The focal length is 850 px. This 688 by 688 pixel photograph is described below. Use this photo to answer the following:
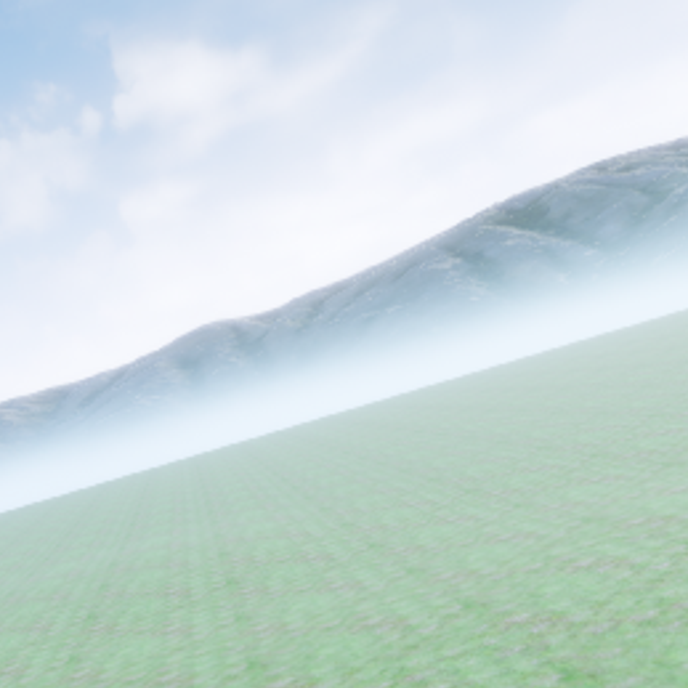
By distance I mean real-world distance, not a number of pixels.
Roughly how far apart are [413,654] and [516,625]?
1.08m

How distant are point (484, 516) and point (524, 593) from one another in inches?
206

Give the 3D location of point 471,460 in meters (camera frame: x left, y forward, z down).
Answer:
(-2.95, 21.53, 2.94)

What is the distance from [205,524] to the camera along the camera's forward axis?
858 inches

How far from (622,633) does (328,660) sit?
113 inches

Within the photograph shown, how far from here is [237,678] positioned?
8955 millimetres

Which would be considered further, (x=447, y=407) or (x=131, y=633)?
(x=447, y=407)

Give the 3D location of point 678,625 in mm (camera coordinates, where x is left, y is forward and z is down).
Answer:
(-2889, 7958, 2533)

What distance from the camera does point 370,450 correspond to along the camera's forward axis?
28964 millimetres

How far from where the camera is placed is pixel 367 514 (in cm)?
1793

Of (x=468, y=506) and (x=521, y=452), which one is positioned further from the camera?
(x=521, y=452)

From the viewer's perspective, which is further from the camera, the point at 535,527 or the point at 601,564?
the point at 535,527

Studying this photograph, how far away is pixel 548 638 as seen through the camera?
8.26 metres

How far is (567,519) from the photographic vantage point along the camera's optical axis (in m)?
13.2

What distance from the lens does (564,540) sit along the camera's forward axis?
11.9 m

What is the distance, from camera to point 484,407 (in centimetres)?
3247

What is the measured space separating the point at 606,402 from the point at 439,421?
764 centimetres

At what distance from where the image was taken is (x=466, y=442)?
24.9 m

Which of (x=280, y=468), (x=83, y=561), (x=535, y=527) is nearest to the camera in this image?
(x=535, y=527)

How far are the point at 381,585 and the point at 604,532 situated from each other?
2901 millimetres

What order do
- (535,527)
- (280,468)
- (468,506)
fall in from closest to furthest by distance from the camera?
(535,527) < (468,506) < (280,468)

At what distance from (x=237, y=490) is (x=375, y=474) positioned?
628 centimetres

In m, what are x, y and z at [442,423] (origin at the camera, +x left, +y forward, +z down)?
(-3.24, 31.06, 2.95)
